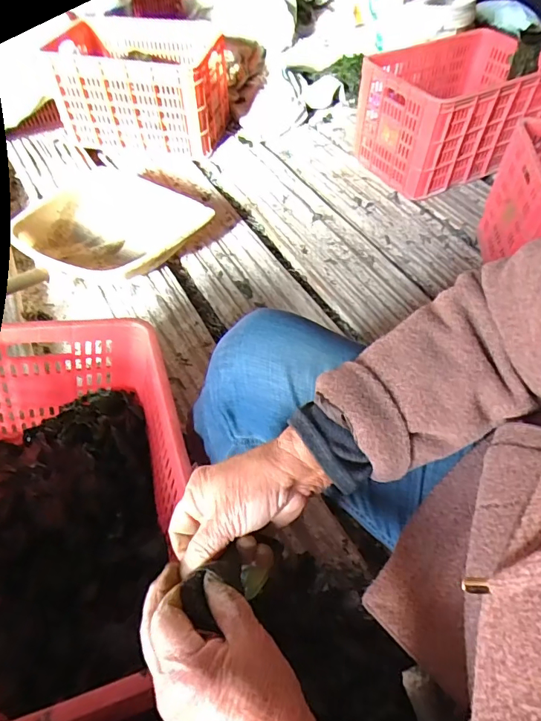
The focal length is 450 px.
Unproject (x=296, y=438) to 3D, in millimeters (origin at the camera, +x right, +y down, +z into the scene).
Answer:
(19, 57, 328)

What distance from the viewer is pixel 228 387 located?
1.460ft

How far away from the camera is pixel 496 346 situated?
0.324 m

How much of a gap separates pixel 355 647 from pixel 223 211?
3.979 feet

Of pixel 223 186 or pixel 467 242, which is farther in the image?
pixel 223 186

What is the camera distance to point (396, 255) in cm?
131.7

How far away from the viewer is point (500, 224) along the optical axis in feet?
4.022

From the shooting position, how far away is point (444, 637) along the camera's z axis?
0.307 m

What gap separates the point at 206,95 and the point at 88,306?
0.838 metres

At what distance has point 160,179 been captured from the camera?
1522 mm

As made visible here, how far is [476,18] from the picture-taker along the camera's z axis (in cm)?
171.7

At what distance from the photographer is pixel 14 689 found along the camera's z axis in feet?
2.021

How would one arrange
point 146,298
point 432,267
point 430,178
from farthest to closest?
point 430,178, point 432,267, point 146,298

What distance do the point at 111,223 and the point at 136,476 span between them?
0.893 metres

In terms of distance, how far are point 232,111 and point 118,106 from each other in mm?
462

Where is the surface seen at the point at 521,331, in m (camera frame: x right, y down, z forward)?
(0.168, -0.020, 0.300)

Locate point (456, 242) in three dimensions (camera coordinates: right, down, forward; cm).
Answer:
(56.7, -35.9, 136.5)

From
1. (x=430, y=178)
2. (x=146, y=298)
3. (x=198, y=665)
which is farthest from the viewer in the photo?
(x=430, y=178)

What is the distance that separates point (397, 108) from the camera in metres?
1.410

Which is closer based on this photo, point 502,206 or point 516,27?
point 502,206

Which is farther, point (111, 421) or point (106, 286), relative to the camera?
point (106, 286)

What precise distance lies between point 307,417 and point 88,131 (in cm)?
165.4

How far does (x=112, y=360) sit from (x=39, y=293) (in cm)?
57.5
